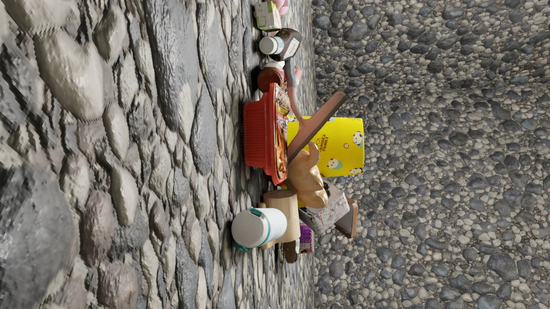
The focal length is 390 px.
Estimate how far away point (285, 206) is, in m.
0.853
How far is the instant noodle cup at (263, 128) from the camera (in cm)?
76.8
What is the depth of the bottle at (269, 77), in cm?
90.6
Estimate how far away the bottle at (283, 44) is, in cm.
92.9
